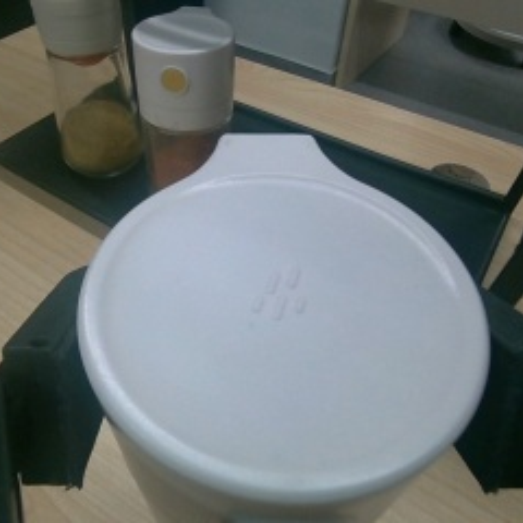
Does the white lid at pixel [286, 338] measure wider than 100 mm across? Return a boolean.
Answer: false
please estimate depth for the white lid at pixel [286, 338]
Answer: 67 mm, roughly.
